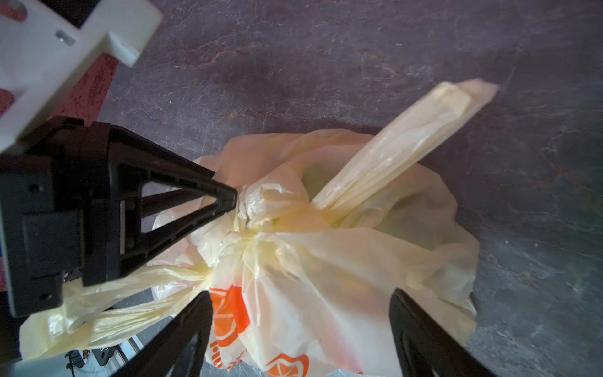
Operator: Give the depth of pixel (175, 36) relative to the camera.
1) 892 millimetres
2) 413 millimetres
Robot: 2) 413 millimetres
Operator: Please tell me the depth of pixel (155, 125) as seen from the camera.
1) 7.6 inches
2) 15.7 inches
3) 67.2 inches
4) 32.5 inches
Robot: 2) 15.7 inches
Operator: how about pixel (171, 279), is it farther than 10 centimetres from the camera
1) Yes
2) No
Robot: 1) Yes
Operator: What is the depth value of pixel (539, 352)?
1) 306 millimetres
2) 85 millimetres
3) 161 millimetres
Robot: 3) 161 millimetres
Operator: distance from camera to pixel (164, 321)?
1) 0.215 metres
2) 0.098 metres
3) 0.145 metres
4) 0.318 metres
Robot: 4) 0.318 metres
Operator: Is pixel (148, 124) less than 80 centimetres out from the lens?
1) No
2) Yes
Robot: 2) Yes
